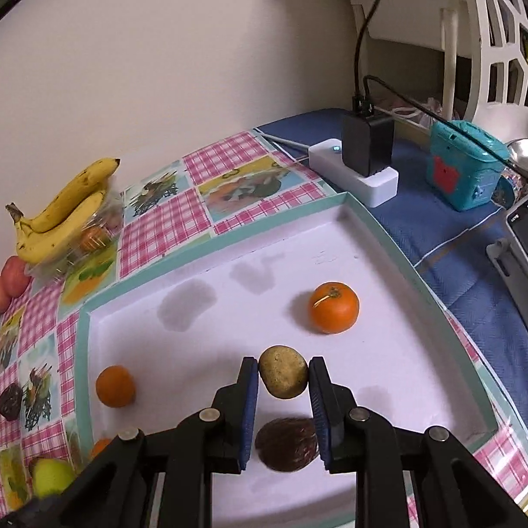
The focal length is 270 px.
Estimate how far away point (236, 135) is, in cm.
39.5
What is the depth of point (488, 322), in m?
0.168
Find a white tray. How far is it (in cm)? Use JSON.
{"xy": [181, 328], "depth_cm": 21.5}
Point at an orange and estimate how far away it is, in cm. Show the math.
Position in the image: (332, 306)
Opposite edges: (333, 281), (333, 333)
Apparent size = 333 - 281 = 52 px
Physical size ≈ 3.5 cm
Depth = focal length · physical size / apparent size = 270 · 3.5 / 52 = 18.2 cm
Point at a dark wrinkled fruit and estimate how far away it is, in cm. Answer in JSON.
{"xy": [287, 443], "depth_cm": 13.2}
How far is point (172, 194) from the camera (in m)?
0.346
